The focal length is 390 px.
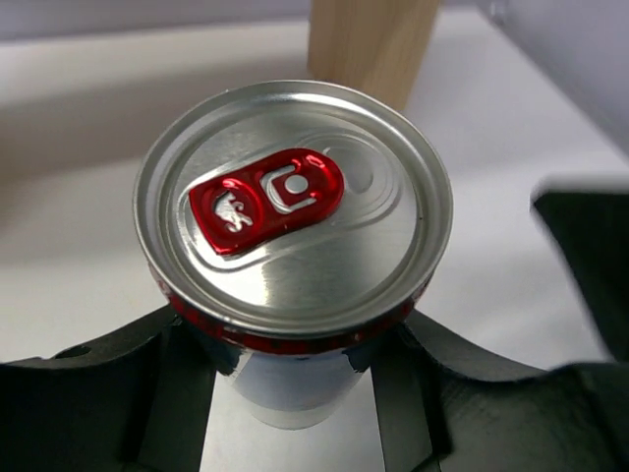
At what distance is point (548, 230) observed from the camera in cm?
15.4

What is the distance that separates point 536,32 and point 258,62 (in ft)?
1.556

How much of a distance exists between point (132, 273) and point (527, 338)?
0.340m

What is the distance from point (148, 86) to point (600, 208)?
18.18 inches

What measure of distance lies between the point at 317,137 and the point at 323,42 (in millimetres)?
393

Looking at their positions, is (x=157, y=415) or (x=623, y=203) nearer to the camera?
(x=157, y=415)

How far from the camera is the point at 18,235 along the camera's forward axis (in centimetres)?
33.1

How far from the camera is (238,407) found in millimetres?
275

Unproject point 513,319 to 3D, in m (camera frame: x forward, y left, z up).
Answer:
(0.334, -0.175, -0.070)

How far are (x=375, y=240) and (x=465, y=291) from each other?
0.297 meters

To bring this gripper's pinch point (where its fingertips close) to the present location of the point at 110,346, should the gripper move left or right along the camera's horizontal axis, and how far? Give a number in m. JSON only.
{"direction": "left", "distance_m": 0.036}

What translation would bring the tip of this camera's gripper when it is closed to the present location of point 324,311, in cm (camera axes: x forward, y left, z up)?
(-7.8, -0.8, 0.4)

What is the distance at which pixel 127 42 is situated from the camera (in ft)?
1.609

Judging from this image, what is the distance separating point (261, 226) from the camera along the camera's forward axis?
0.076m

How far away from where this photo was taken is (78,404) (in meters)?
0.054

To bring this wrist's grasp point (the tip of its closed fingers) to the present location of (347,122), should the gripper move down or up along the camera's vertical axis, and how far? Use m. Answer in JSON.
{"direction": "up", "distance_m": 0.046}

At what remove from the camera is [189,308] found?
0.073 meters

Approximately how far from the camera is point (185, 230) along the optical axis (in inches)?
3.09

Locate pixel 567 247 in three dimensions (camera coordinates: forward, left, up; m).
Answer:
(0.145, -0.097, -0.003)

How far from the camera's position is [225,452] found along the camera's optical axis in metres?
0.259

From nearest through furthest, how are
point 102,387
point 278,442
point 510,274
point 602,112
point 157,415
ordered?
point 102,387 → point 157,415 → point 278,442 → point 510,274 → point 602,112

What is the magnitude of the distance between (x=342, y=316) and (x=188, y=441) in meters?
0.063

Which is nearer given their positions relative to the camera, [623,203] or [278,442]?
[623,203]

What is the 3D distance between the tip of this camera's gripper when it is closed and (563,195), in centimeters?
11.1

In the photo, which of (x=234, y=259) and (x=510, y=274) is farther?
(x=510, y=274)

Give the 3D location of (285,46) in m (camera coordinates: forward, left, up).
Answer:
(0.519, 0.037, 0.260)

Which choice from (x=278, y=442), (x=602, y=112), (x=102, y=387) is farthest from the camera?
(x=602, y=112)
